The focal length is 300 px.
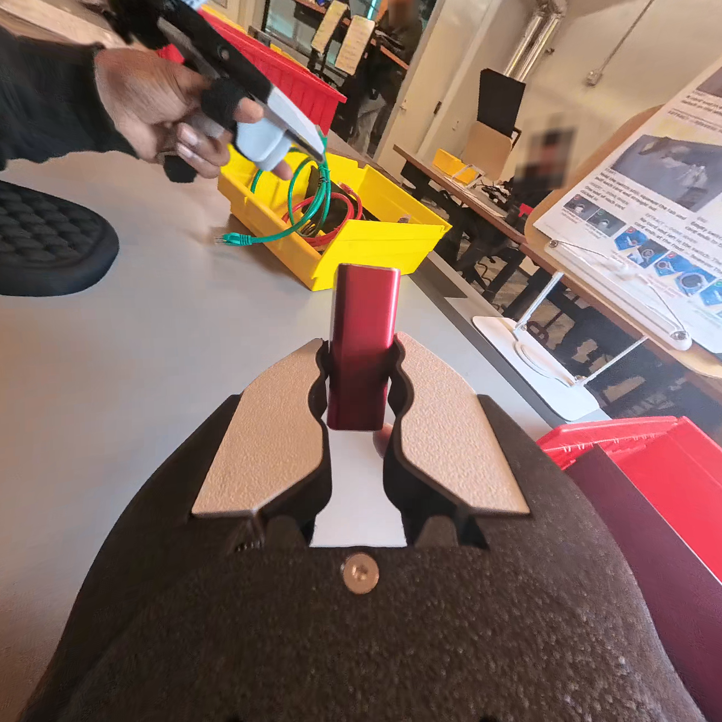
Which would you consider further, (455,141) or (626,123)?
(455,141)

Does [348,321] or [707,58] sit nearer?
[348,321]

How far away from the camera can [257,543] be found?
0.07 metres

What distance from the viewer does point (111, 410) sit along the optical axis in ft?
0.62

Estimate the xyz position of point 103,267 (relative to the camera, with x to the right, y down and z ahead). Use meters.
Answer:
(-0.217, -0.079, 0.255)

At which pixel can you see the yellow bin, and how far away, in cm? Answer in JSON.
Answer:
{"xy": [351, 242], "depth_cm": 34.6}

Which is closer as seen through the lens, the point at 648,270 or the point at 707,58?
the point at 648,270

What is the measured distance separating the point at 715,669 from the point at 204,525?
0.34m

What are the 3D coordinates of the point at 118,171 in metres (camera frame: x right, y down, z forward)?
(-0.306, -0.240, 0.383)

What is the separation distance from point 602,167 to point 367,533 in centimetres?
57.0

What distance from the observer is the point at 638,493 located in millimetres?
234

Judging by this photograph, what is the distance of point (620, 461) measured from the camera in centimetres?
37.5

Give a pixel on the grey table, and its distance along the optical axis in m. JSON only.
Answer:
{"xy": [156, 351], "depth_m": 0.232}

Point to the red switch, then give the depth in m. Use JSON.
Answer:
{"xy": [361, 348], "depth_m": 0.114}

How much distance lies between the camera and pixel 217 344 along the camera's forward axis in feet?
0.86

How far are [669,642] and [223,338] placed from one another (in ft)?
1.35

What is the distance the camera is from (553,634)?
4.3 cm

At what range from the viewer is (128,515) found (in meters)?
0.06

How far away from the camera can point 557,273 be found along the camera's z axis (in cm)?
47.0

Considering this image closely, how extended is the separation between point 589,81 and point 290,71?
4877mm

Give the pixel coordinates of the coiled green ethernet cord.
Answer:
(308, 199)
